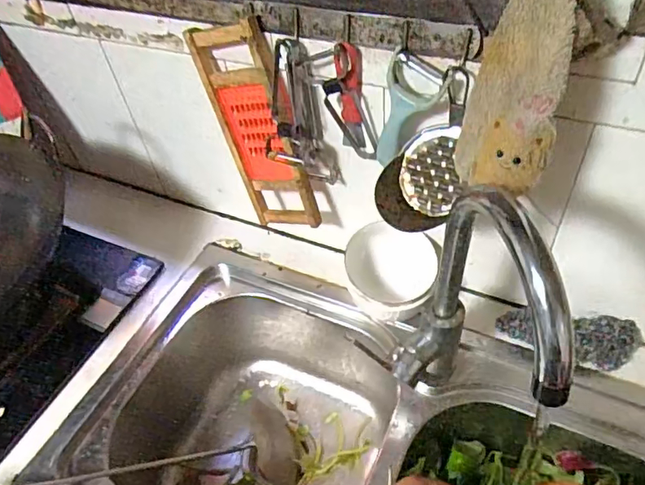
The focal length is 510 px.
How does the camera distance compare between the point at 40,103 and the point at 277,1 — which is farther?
the point at 40,103

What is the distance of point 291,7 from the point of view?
1.665ft

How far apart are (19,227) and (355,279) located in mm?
486

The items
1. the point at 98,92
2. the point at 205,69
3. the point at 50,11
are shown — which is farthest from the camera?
the point at 98,92

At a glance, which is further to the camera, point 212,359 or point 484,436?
point 212,359

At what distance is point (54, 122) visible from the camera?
2.667 feet

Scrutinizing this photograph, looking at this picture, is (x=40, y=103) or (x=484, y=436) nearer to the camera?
(x=484, y=436)

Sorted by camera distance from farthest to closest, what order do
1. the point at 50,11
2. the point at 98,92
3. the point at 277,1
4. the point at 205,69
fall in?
the point at 98,92, the point at 50,11, the point at 205,69, the point at 277,1

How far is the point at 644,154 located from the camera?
453mm

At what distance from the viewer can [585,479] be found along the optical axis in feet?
1.914

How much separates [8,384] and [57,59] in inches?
17.65

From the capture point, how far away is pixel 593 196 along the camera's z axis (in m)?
0.505

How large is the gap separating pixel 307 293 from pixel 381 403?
0.638ft

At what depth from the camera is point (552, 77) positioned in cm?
36.4

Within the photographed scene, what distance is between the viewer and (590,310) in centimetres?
60.7

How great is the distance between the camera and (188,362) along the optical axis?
0.745m

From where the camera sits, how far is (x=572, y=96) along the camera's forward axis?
440mm

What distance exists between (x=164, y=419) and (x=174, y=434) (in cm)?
3.4

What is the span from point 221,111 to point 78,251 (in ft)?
1.081

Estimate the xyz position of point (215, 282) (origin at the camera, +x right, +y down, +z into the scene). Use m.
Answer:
(-0.157, 0.059, 0.752)

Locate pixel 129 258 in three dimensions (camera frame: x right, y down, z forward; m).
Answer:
(-0.283, 0.024, 0.754)

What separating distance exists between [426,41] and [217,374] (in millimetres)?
571

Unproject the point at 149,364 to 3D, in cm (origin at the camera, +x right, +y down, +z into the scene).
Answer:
(-23.1, 16.3, 68.5)
